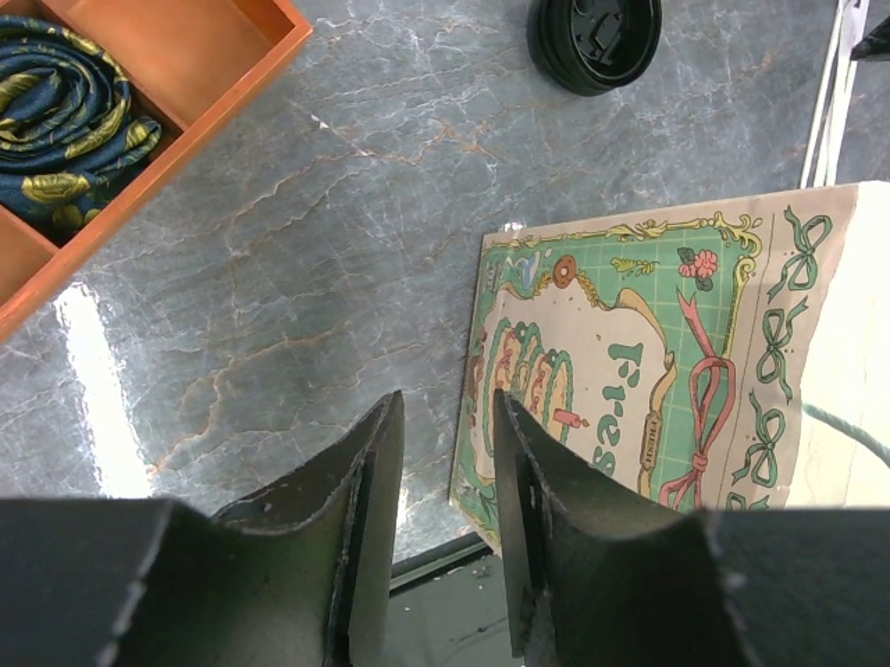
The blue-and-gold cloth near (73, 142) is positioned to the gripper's left.
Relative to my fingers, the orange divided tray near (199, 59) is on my left.
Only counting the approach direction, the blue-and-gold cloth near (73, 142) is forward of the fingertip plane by 141 mm.
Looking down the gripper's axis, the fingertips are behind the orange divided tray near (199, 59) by 240 mm.
